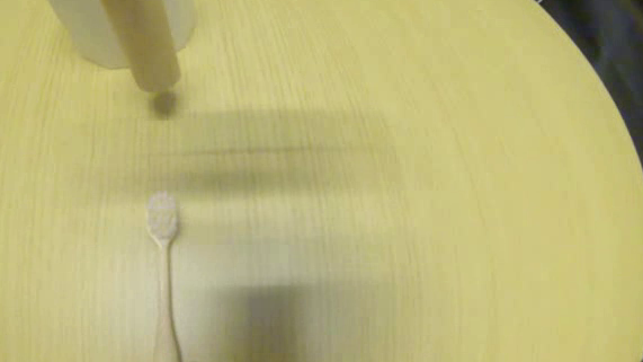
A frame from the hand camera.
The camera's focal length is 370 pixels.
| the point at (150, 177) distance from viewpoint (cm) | 15.5 |
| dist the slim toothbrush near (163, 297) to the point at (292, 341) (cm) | 6.0 |
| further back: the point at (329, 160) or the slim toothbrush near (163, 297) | point at (329, 160) |
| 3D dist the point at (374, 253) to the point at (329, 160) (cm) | 5.5 |
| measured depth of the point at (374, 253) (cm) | 16.9 |
